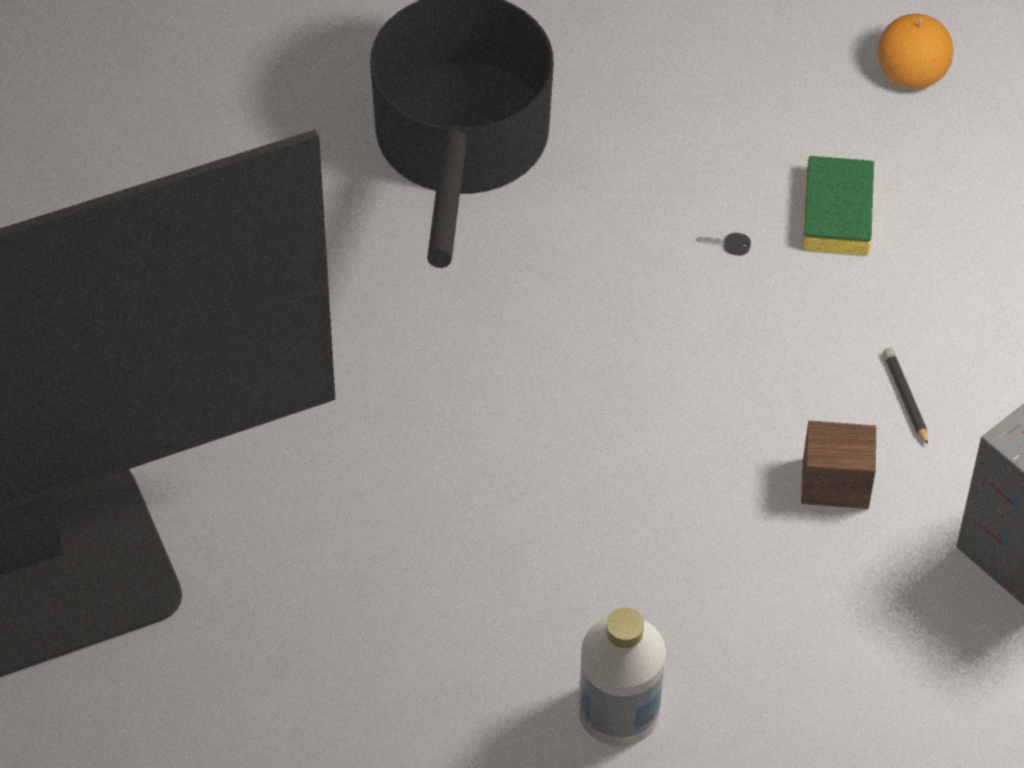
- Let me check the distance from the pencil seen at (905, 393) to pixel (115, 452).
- about 0.71 m
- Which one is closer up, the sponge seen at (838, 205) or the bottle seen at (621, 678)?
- the bottle
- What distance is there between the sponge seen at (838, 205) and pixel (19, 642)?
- about 0.85 m
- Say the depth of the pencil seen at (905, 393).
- about 2.80 m
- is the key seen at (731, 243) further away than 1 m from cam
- yes
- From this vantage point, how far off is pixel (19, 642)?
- about 2.64 m
